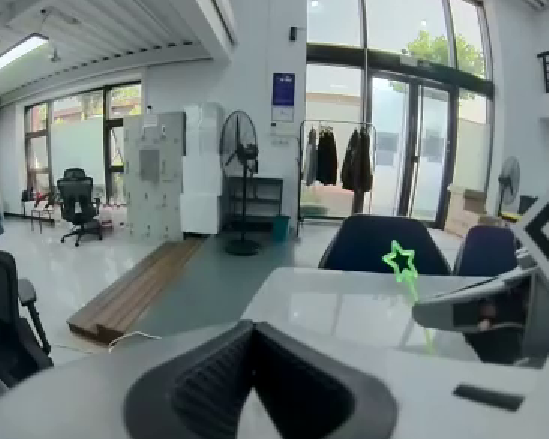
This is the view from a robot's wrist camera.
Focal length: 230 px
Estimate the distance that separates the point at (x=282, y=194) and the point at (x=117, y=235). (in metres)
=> 2.60
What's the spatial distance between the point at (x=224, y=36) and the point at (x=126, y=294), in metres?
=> 3.01
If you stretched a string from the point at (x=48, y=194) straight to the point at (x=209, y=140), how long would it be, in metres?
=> 3.68
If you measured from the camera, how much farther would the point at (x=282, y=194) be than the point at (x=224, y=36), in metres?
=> 0.96
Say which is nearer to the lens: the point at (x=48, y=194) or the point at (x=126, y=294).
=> point at (x=126, y=294)
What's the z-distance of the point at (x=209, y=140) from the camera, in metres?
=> 2.66
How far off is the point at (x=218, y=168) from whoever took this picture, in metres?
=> 2.63
